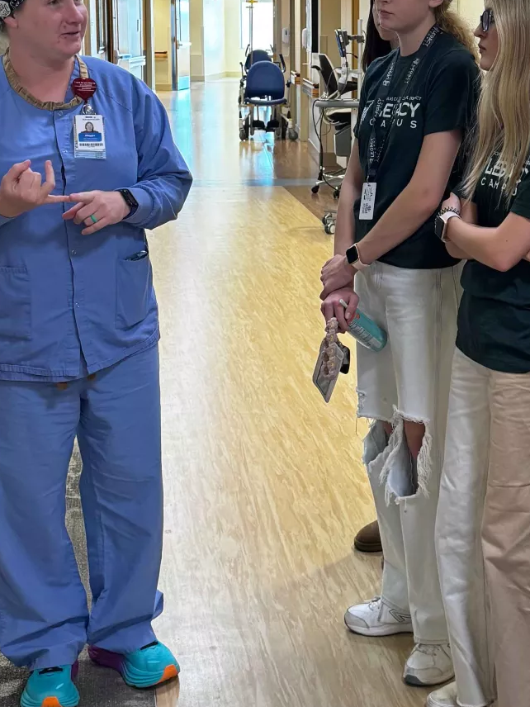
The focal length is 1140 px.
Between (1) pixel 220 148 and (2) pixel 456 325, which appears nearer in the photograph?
(2) pixel 456 325

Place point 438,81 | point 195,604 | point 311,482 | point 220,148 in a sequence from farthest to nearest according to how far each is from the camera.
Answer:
point 220,148 > point 311,482 > point 195,604 > point 438,81

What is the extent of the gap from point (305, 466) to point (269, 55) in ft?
36.4

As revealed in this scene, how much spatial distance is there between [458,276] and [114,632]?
1.13 meters

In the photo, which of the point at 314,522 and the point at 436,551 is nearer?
the point at 436,551

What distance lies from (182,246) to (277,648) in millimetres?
5028

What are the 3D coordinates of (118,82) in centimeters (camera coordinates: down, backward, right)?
(-61, -257, -33)

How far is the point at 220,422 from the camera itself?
443 cm

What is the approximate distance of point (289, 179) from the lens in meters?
11.2

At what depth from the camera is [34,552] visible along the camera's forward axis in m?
2.68

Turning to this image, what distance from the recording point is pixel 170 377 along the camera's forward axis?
495 centimetres

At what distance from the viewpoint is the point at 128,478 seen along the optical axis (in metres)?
2.67

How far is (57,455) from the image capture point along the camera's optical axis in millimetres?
2609

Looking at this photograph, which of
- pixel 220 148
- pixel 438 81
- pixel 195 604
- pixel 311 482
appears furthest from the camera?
pixel 220 148

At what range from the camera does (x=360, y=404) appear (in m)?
2.76

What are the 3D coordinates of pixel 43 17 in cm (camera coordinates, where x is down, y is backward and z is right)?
(-70, -236, -46)

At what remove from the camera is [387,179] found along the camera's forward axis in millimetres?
2570

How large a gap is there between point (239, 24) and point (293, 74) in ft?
74.9

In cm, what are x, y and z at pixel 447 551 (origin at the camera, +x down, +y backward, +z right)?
(41, -248, 39)

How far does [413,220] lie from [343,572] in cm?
123

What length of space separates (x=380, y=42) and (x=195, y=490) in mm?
1610

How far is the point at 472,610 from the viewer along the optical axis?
2.52 m
